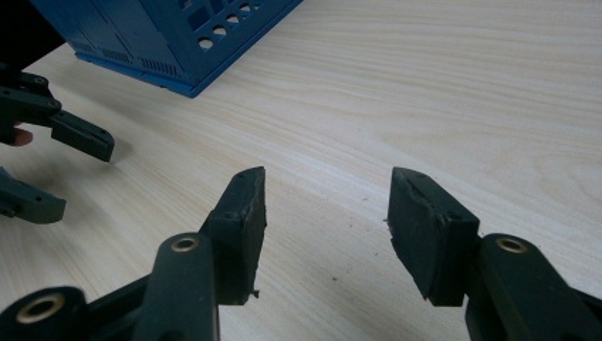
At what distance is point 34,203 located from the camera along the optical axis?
0.169m

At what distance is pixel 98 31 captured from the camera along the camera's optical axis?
0.301 metres

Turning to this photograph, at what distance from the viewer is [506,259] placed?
6.1 cm

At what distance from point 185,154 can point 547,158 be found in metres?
0.217

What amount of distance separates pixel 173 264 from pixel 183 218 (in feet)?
0.439

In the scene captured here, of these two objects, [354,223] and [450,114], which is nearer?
[354,223]

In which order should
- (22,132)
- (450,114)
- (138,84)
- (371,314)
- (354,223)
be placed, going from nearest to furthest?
(371,314), (354,223), (450,114), (22,132), (138,84)

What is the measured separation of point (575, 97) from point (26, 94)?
336mm

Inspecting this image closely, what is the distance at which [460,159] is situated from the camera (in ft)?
0.538

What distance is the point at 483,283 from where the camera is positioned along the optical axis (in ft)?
0.211

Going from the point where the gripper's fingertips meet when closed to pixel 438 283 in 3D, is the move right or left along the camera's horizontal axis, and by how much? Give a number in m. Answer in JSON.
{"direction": "right", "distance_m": 0.023}

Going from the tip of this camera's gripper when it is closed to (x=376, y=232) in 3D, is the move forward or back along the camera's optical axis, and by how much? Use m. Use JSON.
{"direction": "forward", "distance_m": 0.039}

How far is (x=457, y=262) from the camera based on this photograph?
2.73 inches

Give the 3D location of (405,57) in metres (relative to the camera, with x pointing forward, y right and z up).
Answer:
(0.228, 0.078, 0.083)

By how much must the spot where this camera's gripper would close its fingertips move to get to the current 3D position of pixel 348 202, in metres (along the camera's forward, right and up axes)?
(0.053, 0.017, -0.011)

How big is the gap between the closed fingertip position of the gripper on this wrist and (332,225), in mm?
53

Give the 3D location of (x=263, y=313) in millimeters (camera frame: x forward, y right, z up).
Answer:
(141, -17, -66)

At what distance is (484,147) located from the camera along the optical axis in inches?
6.50

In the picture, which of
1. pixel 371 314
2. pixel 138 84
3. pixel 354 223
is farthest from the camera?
pixel 138 84

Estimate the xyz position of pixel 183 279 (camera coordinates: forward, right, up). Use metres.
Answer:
(0.058, -0.022, -0.020)

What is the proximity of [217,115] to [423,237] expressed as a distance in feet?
0.656

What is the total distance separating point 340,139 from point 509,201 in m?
0.095

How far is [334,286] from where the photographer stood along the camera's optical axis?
141mm

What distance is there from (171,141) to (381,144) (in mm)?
156

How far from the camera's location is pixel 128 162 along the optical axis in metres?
0.232

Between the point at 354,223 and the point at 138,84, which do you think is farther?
the point at 138,84
